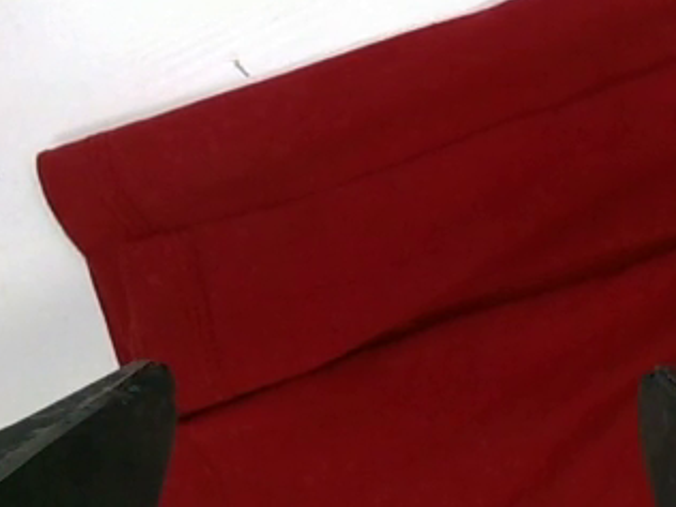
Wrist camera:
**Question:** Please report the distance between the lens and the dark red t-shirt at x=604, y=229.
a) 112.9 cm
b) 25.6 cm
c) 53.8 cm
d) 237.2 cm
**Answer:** b

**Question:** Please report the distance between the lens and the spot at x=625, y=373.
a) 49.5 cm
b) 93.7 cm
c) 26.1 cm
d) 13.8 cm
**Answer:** c

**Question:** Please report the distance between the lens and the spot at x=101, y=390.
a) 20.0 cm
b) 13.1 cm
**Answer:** b

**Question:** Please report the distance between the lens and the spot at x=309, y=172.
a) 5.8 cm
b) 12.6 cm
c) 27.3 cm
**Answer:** c

